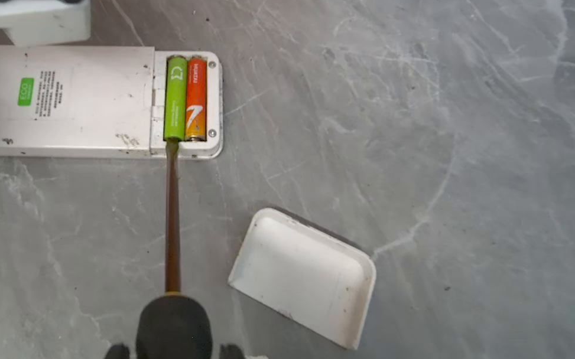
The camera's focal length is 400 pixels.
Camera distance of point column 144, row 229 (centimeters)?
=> ~18 cm
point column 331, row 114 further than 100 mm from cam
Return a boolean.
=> true
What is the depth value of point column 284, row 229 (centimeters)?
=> ~20 cm
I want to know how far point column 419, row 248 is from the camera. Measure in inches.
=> ~8 in
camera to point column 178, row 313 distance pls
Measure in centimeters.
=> ~9 cm
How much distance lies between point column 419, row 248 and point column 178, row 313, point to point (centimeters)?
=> ~14 cm
